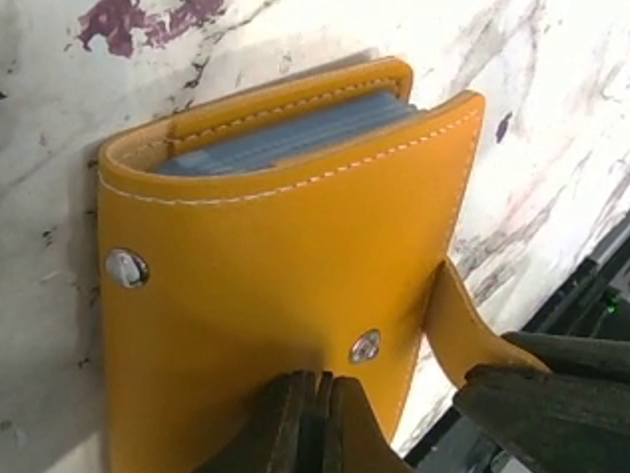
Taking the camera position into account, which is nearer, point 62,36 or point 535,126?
point 62,36

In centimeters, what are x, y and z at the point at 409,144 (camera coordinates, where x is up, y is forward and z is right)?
(1.5, 13.0, 1.6)

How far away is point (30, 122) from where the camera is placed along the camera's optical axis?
102mm

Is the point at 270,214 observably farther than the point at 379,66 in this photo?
No

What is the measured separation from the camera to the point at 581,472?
148 mm

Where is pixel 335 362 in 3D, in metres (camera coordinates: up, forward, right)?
(-0.025, 0.151, 0.004)

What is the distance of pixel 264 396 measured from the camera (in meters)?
0.139

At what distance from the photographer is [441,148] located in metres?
0.138

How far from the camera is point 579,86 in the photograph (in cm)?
27.7

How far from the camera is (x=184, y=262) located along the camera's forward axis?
112 millimetres

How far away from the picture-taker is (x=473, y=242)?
0.851 feet

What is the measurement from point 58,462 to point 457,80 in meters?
0.127

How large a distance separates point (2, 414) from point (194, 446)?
0.033m

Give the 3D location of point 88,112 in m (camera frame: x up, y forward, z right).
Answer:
(0.016, 0.109, -0.030)

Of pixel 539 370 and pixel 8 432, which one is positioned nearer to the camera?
pixel 8 432

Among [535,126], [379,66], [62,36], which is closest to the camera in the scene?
[62,36]

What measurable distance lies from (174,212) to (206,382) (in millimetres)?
35

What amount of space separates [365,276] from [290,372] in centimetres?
2.2

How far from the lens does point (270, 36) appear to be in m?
0.132

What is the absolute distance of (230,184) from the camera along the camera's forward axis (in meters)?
0.108

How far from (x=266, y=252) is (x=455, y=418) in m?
0.250

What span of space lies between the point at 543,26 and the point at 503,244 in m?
0.089

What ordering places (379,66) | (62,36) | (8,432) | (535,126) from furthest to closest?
1. (535,126)
2. (379,66)
3. (8,432)
4. (62,36)
